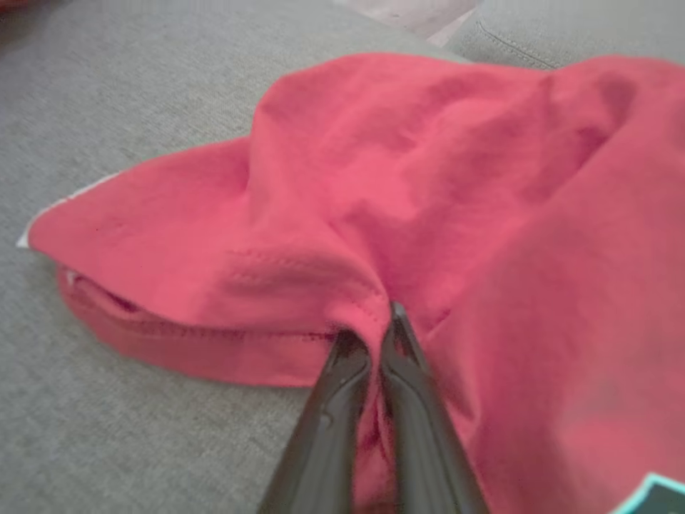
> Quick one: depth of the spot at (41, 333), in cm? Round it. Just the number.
10
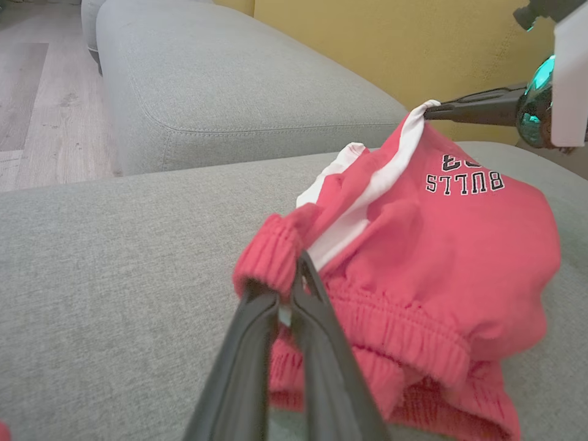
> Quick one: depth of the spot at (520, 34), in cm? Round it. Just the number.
54
